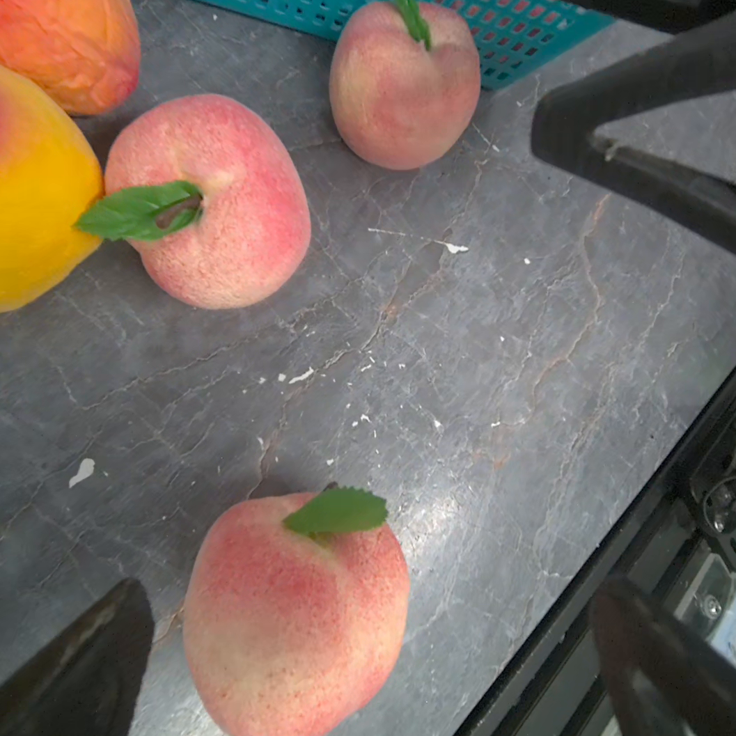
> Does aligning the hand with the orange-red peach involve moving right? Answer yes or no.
no
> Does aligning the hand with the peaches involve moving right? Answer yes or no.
no
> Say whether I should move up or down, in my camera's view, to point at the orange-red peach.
up
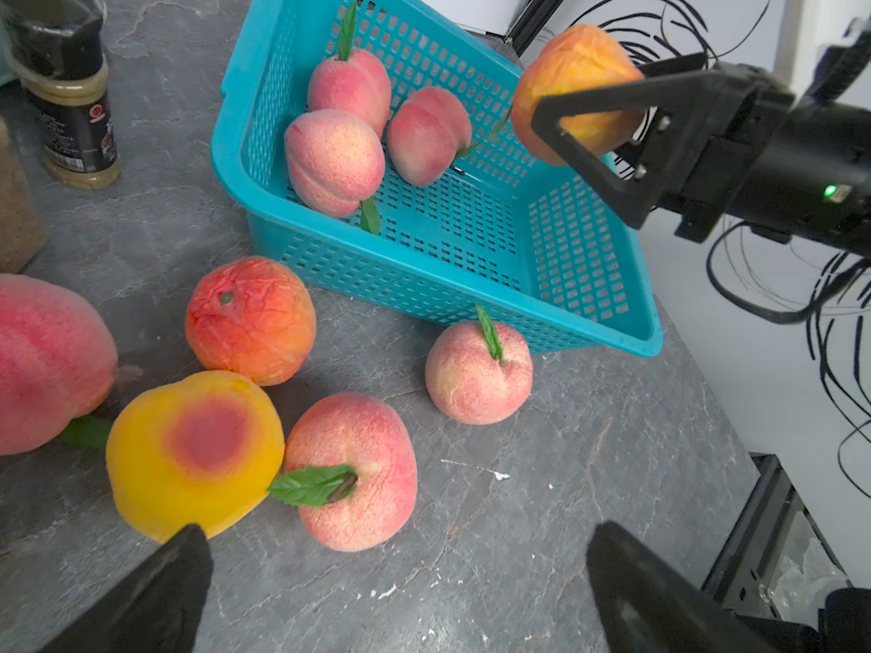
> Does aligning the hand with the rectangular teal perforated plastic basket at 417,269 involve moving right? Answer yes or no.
yes
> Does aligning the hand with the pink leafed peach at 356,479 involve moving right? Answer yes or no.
no
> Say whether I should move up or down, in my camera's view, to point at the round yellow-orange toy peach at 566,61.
up
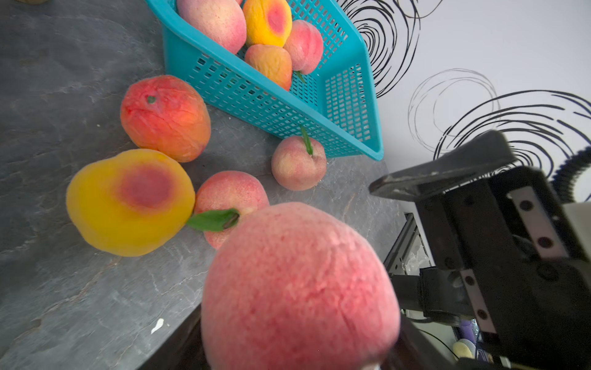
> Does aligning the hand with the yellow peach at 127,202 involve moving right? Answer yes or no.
no
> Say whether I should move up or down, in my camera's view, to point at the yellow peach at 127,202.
up
